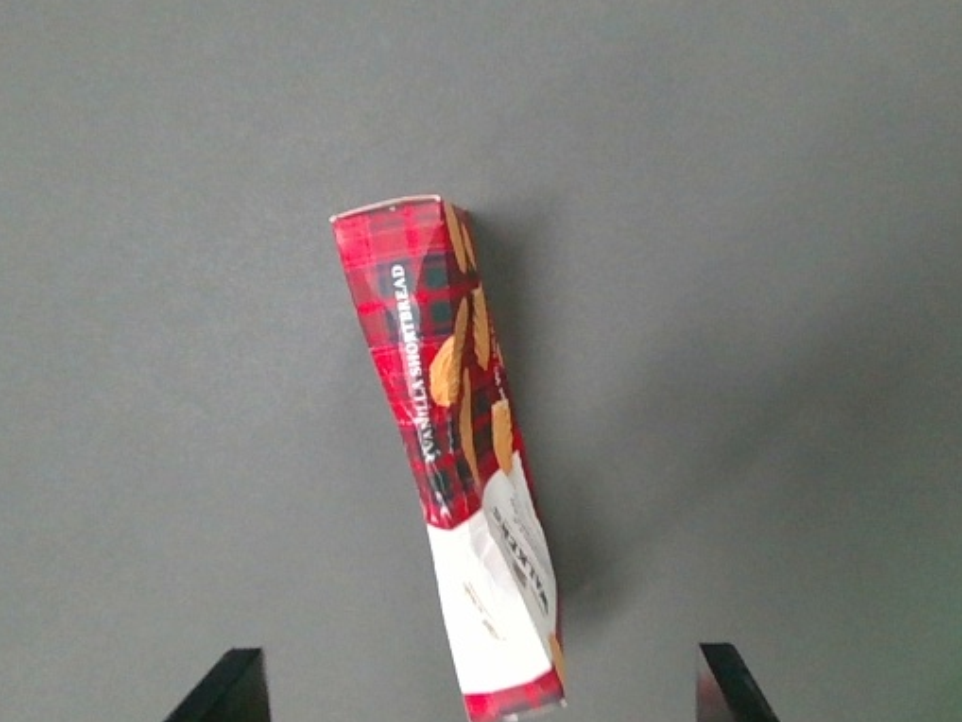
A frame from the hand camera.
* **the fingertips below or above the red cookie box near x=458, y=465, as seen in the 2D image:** Below
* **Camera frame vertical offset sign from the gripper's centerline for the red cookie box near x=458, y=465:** Up
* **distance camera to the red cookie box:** 27.7cm
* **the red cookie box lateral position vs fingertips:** Left by 1.5cm
